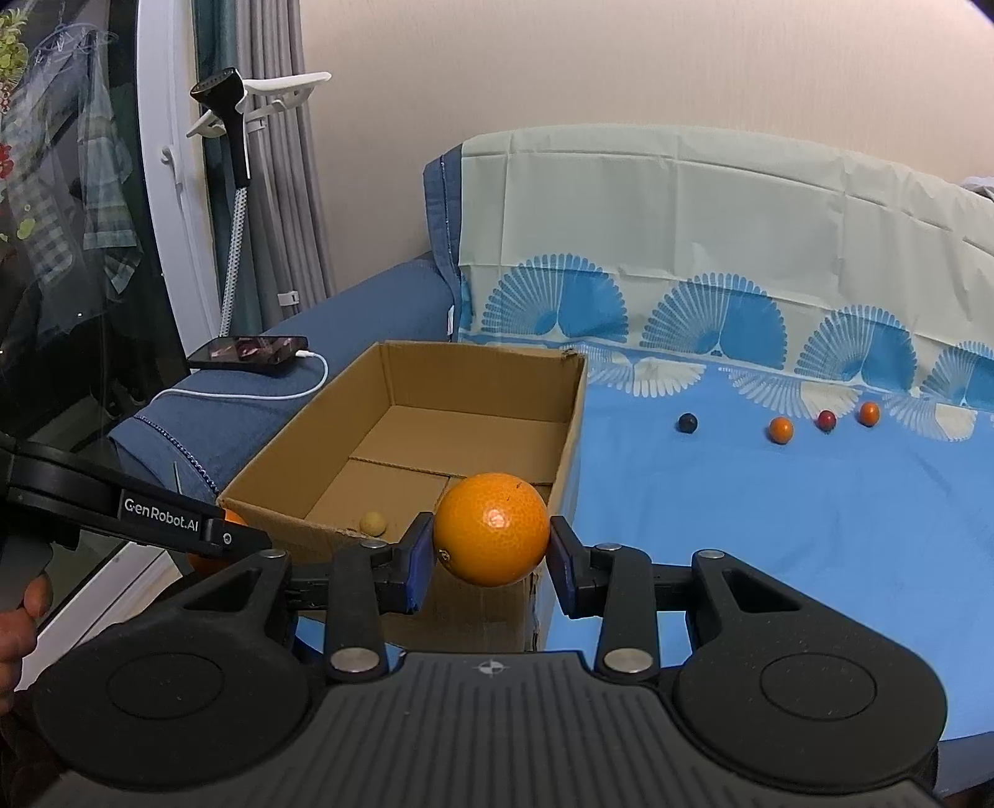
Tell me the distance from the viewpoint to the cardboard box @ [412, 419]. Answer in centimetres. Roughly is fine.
About 64 cm.
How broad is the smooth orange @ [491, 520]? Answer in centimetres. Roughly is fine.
Approximately 3 cm.
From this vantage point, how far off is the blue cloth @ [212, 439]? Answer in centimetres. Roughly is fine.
Roughly 40 cm.
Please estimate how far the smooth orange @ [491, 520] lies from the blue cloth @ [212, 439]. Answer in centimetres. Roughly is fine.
40 cm or so.
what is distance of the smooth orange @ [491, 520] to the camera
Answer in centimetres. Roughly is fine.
Its depth is about 12 cm.
